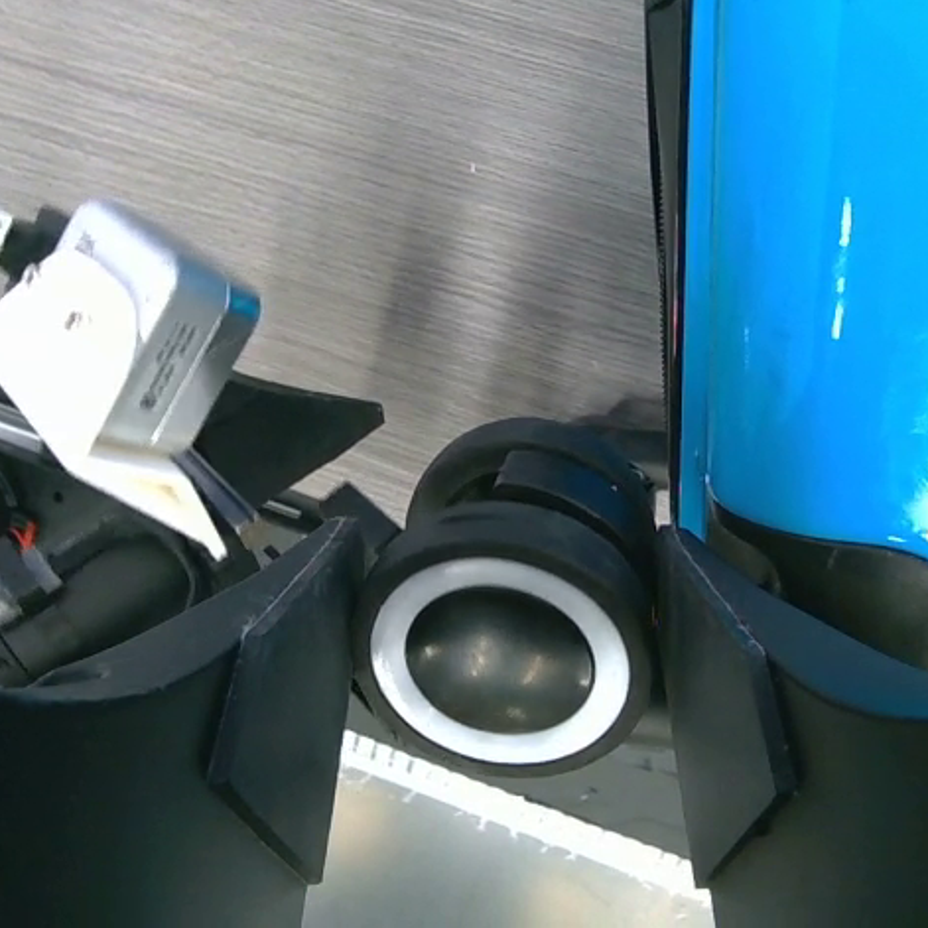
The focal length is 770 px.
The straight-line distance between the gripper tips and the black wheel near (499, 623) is 2 cm.
